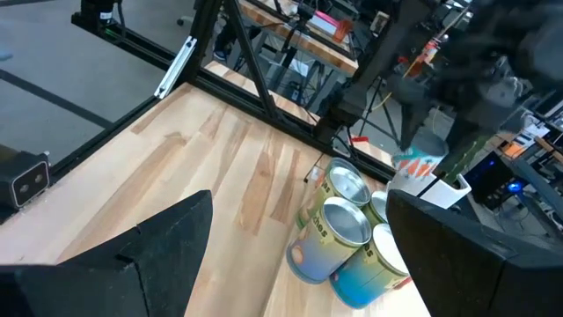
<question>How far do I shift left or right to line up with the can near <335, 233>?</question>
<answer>Right: 2.1 inches.</answer>
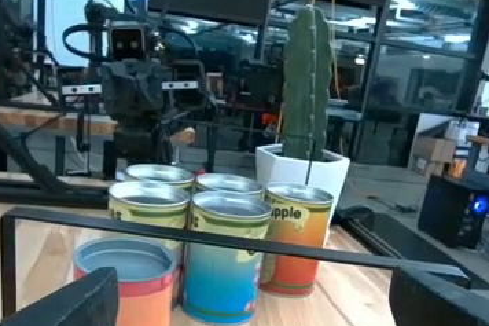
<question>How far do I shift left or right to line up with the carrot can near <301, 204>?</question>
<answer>Right: 2.5 inches.</answer>
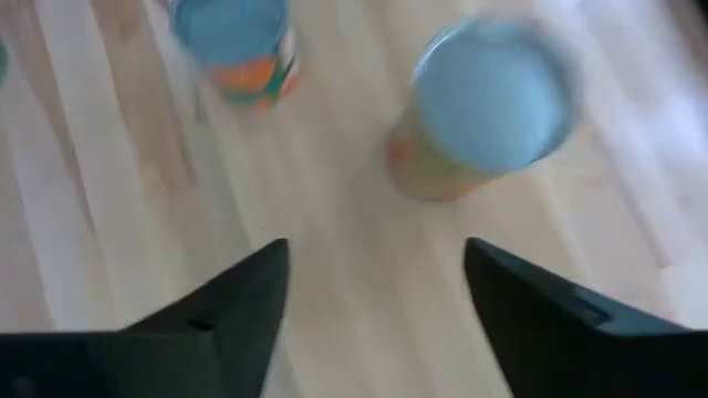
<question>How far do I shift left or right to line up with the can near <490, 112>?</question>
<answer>Right: 1.8 inches.</answer>
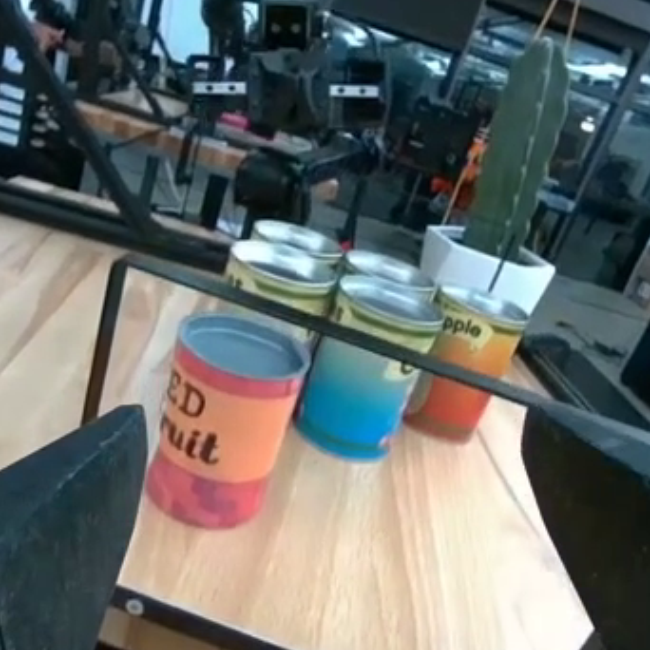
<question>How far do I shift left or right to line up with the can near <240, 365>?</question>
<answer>Left: 1.3 inches.</answer>
